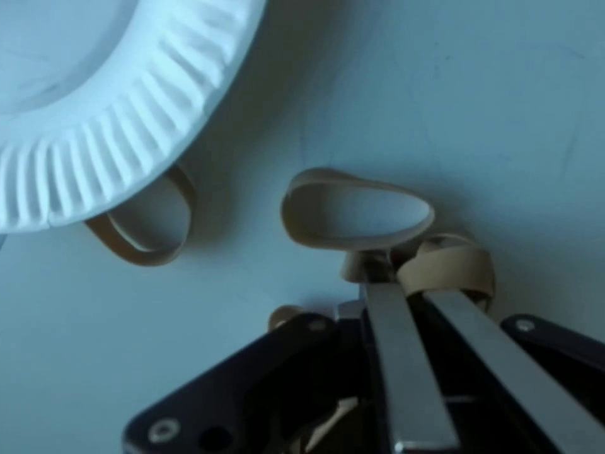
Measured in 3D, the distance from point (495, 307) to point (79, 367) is 7.4 inches.
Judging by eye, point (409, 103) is 5.9 inches from the camera.
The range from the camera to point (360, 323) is 5.0 inches.
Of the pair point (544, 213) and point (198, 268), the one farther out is point (198, 268).
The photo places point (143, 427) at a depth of 3.1 inches.
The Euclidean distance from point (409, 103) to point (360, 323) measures 2.9 inches.
